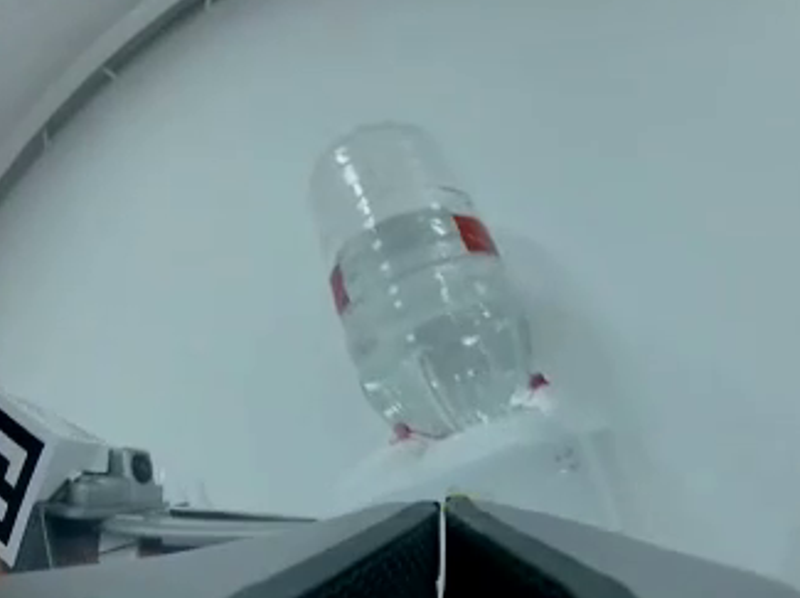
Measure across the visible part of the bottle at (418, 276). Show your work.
Actual size ≈ 21.8 cm
Edge pixels: (335, 306), (495, 249)
Size in pixels = √((495 - 335)² + (306 - 249)²) = 170 px
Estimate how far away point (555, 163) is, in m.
0.730
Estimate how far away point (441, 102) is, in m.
0.811
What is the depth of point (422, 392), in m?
0.416
